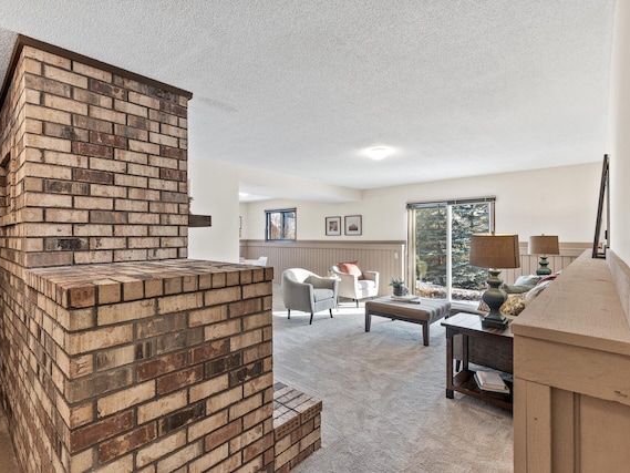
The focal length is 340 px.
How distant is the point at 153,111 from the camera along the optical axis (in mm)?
2090

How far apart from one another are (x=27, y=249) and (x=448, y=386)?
9.52ft

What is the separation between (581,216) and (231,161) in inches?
194

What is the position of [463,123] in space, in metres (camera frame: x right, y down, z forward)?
(1.33, -1.02, 3.13)

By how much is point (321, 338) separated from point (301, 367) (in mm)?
938

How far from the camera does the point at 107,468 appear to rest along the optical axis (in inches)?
42.8

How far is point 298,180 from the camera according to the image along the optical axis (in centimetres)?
580

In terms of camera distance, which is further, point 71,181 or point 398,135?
point 398,135

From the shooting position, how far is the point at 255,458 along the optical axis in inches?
62.0

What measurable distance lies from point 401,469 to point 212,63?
8.33 ft

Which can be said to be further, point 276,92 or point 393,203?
point 393,203

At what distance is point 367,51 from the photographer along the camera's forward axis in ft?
6.22

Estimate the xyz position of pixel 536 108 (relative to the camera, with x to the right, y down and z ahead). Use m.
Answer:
(1.76, -1.02, 2.80)

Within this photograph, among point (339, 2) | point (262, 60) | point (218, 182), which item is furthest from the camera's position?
point (218, 182)

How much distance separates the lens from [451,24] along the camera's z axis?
1.68 metres

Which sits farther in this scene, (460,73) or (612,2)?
(460,73)

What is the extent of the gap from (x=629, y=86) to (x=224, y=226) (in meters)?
3.92

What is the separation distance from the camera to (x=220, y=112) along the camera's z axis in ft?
9.15

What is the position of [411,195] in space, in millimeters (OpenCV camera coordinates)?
(1839, -788, 6638)

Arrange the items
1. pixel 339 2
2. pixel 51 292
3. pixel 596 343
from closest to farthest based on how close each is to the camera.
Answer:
pixel 596 343 → pixel 51 292 → pixel 339 2

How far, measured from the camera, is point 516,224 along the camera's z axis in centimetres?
549

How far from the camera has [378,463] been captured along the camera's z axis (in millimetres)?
1939

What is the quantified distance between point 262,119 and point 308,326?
2943mm
